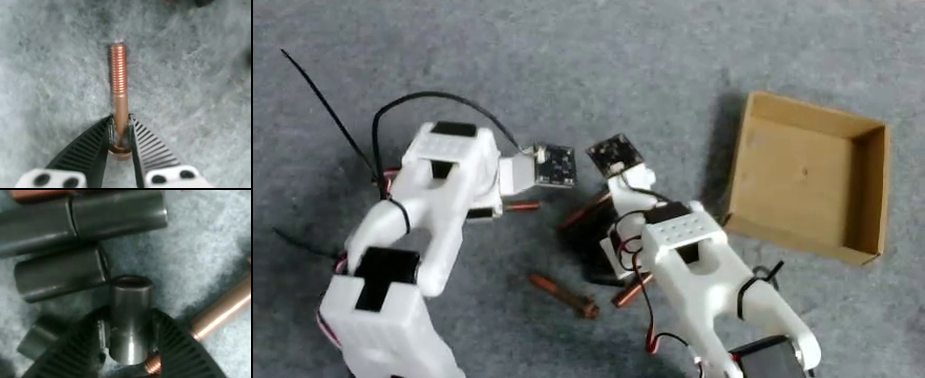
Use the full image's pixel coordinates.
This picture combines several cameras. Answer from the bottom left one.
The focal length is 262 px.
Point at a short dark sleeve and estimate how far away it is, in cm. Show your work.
Location: (128, 310)
Opposite edges: (132, 275), (132, 364)
Apparent size = 364 - 275 = 89 px
Physical size ≈ 3.6 cm
Distance = focal length · physical size / apparent size = 262 · 3.6 / 89 = 10.6 cm
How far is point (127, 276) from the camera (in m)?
0.109
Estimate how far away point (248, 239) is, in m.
0.108
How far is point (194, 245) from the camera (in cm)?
10.9
